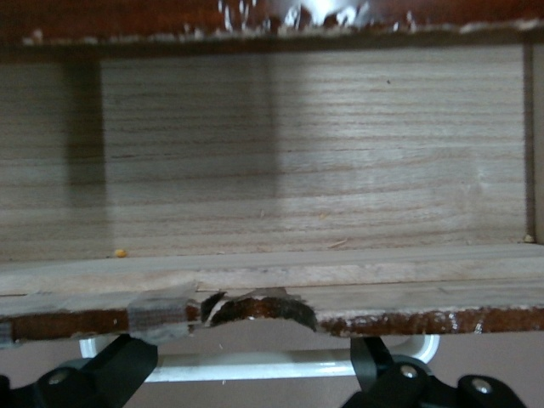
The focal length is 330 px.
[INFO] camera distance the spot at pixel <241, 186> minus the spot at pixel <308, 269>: 5.2 cm
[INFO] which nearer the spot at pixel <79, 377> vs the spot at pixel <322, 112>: the spot at pixel <79, 377>
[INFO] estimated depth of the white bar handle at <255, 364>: 18.6 cm
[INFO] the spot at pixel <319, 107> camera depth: 16.8 cm
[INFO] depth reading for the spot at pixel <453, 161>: 17.0 cm
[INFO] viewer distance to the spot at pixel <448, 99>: 16.8 cm
